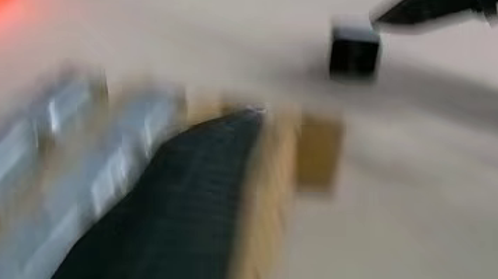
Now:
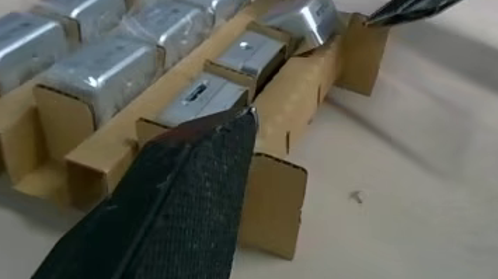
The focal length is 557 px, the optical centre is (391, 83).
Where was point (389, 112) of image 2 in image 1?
[347, 207]
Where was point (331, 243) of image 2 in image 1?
out of view
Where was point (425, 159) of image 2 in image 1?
[398, 255]
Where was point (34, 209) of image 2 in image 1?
out of view
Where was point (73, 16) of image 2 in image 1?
out of view
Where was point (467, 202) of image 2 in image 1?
out of view
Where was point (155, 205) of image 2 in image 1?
on the gripper
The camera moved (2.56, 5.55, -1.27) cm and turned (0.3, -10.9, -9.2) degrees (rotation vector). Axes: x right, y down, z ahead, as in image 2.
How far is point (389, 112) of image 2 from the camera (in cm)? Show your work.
Match in image 1: (347, 207)
Lens distortion: small
With the camera's turn undone = (347, 207) rotated by (-0.3, 10.9, 9.2) degrees = (433, 210)
Parallax in y = 210 − 112 = 98 px
Pixels from centre = 210 − 83 = 127 px
Depth = (focal length × move down − pixels from centre × move ahead) / parallax = (557 × 5.55 − 127 × (-1.27)) / 98 = (3091.35 − (-161.29)) / 98 = 3252.64 / 98 = 33.2 cm
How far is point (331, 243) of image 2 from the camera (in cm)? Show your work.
Match in image 1: out of view, so can't triangulate
Estimated depth ≈ 23.8 cm
